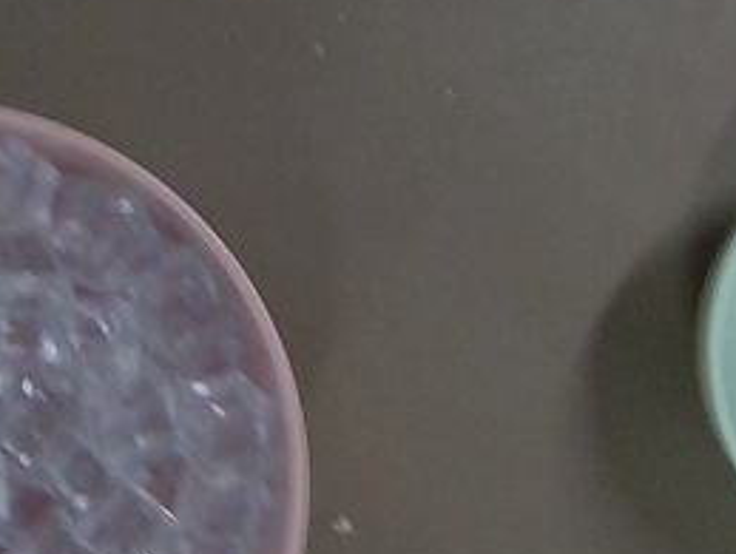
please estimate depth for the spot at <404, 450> 437 millimeters
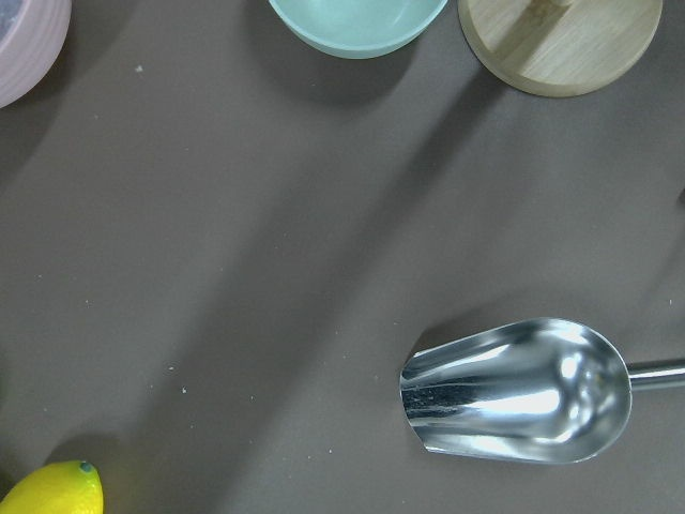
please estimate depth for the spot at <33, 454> 371 millimeters
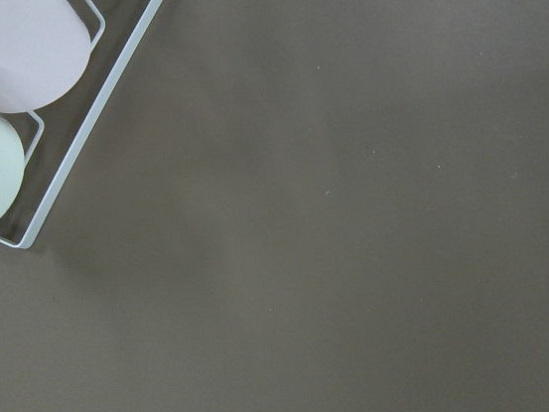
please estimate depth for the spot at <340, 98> 348 millimeters
